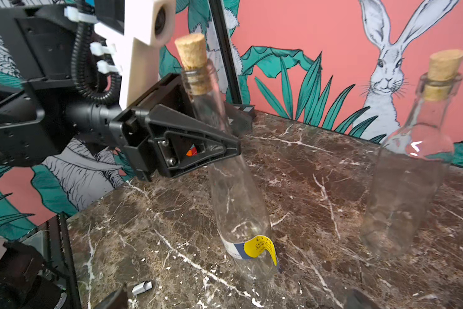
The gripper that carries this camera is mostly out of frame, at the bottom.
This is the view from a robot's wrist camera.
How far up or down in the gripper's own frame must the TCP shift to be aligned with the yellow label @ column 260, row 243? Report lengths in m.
down: 0.101
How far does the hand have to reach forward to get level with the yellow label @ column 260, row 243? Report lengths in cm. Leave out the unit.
14.5
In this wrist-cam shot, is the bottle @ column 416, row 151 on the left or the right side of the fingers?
right
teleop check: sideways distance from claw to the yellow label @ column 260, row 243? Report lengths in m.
right: 0.032
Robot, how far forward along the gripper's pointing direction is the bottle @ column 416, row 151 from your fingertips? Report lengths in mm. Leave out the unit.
147
